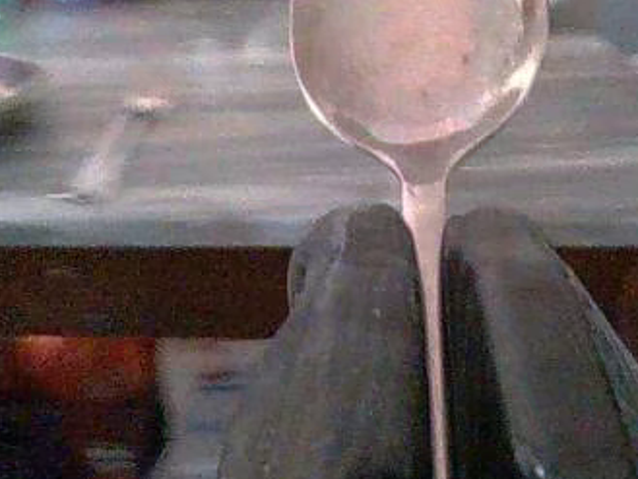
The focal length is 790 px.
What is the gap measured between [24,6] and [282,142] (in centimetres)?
48.5

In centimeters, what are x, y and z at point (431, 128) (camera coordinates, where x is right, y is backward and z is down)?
(1.7, -11.5, -1.6)

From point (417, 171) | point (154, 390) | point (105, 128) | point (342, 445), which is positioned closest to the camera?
point (342, 445)

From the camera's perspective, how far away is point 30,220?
15.05 inches

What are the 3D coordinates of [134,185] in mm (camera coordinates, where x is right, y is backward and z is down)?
(-94, -408, -28)

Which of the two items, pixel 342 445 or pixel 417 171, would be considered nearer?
pixel 342 445

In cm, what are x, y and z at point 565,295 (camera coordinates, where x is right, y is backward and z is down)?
(2.3, -7.2, 0.5)

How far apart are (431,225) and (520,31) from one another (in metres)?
0.033

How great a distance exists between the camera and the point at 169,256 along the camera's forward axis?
0.385 metres

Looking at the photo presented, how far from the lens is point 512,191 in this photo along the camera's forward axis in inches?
15.39

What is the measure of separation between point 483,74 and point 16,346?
3.372ft

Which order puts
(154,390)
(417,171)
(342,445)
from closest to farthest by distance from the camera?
(342,445) → (417,171) → (154,390)

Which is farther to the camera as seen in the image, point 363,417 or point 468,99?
point 468,99

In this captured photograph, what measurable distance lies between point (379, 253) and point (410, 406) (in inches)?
0.88

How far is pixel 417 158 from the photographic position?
4.50 inches

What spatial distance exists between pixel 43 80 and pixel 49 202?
0.421 ft

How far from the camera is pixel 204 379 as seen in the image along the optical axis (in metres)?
0.972

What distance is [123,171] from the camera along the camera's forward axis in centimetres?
42.2

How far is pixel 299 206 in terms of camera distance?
38.2 centimetres

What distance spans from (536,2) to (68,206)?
0.316 metres

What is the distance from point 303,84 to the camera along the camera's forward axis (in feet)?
0.402

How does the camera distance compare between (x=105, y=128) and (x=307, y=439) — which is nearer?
(x=307, y=439)

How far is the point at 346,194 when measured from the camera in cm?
39.1
